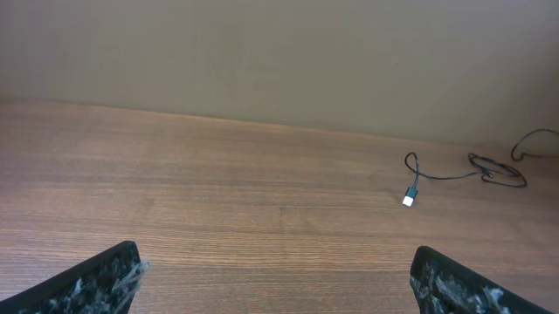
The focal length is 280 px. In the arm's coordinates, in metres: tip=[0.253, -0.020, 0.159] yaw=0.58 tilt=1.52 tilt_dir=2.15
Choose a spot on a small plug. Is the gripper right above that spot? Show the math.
Small plug: at (412, 191)
Going straight down, the gripper lands: below the image
Error right in the image ≈ 0.237 m
Error up in the image ≈ 0.304 m
Image right, in the arm's axes = (cos(yaw), sin(yaw)) = (cos(0.58), sin(0.58)) = (0.836, 0.548)
Image up, in the arm's axes = (-sin(yaw), cos(yaw)) = (-0.548, 0.836)
Move = error right · image right + error up · image up = 0.237 · (0.836, 0.548) + 0.304 · (-0.548, 0.836) = (0.032, 0.384) m
Target = tip + move = (0.253, -0.020) + (0.032, 0.384) = (0.285, 0.364) m
Distance to move = √(0.032² + 0.384²) = 0.385 m
Lined up (within 0.02 m)? 0.385 ≥ 0.02, so no
